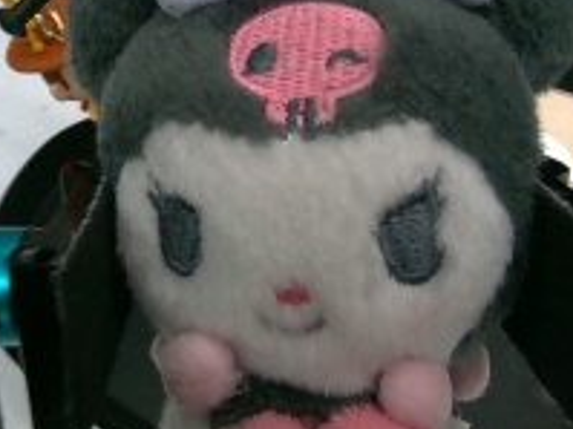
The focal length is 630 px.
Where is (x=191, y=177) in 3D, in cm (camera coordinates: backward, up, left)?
(-6.6, 0.4, 1.0)

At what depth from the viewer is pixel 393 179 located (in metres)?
0.07

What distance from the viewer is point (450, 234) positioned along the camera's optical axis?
69 millimetres

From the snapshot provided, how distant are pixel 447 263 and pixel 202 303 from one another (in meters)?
0.03

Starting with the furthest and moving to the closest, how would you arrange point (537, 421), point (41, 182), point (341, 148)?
point (41, 182) → point (537, 421) → point (341, 148)

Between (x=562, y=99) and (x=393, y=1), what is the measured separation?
0.998ft

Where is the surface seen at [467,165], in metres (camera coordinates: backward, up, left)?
(-0.069, 0.005, -0.019)

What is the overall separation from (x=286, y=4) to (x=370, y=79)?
1.3 centimetres

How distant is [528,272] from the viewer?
0.280 feet

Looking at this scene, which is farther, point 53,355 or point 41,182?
point 41,182

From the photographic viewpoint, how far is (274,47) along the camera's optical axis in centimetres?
6.7

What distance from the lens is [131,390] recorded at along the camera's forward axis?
295 millimetres

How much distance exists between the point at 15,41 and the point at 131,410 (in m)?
0.17

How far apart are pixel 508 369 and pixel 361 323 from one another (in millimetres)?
224

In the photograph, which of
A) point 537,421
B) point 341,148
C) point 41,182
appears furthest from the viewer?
point 41,182

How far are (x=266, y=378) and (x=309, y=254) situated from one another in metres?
0.02

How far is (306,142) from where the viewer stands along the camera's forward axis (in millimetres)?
64

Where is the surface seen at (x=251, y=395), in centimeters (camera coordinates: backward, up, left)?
(-7.2, -2.0, 0.4)

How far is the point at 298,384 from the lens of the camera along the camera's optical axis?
2.84 inches

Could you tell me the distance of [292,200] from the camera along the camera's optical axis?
2.52 inches

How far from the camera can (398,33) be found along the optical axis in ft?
0.22

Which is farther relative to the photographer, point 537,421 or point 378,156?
point 537,421
